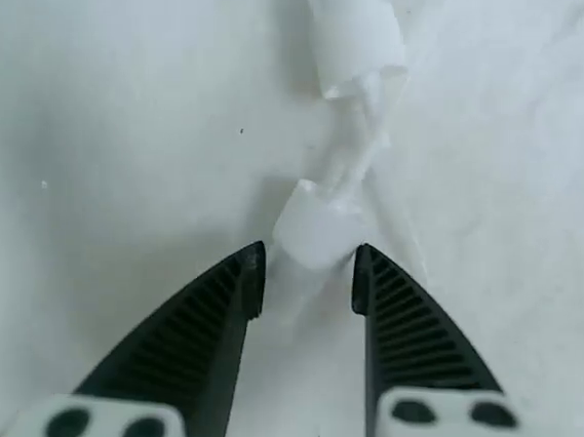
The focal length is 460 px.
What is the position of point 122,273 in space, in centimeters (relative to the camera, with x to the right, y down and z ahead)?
(-6.2, 2.0, 17.0)

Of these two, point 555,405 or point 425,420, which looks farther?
point 555,405

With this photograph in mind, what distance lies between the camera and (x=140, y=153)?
170mm

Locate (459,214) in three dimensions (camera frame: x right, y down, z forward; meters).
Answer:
(0.051, -0.001, 0.143)

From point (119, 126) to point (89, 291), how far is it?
0.062 m

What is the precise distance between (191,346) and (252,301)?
0.106 feet

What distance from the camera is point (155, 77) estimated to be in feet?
0.554

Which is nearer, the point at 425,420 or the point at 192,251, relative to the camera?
the point at 425,420

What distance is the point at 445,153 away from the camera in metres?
0.145

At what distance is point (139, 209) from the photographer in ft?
0.558

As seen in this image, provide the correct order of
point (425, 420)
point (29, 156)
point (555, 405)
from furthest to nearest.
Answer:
point (29, 156) > point (555, 405) > point (425, 420)

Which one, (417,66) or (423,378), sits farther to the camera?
(417,66)

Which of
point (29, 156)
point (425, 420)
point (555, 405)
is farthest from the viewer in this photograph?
point (29, 156)

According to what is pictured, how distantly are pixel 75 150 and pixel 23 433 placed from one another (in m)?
0.127

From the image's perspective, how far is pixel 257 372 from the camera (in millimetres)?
157

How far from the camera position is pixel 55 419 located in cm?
7.4

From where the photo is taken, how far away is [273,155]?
0.157 metres

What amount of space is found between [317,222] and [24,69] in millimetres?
133

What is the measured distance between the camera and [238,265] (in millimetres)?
126

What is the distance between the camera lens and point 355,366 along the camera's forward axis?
14.9cm

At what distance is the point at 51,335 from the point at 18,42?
4.53 inches

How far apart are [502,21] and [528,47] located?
1.1 centimetres

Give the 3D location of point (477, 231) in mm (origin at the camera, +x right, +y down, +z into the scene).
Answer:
(56, 4, 142)
